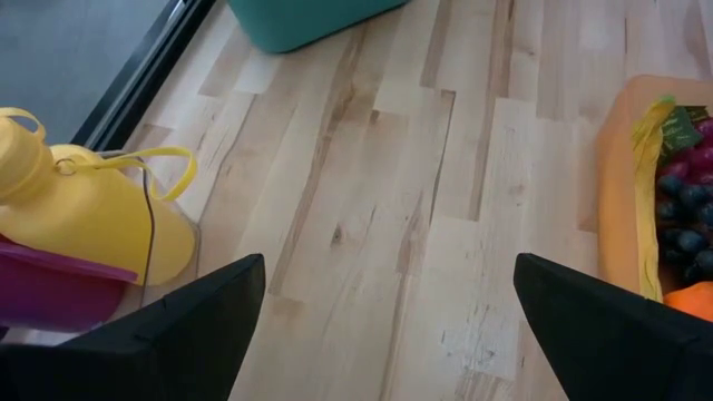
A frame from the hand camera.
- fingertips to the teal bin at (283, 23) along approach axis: 14.2 inches.
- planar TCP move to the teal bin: 3.9 inches left, 4.3 inches up.
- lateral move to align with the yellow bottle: 7.4 inches left.
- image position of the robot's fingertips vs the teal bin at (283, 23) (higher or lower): Lower.
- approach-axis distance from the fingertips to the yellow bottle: 4.3 inches.
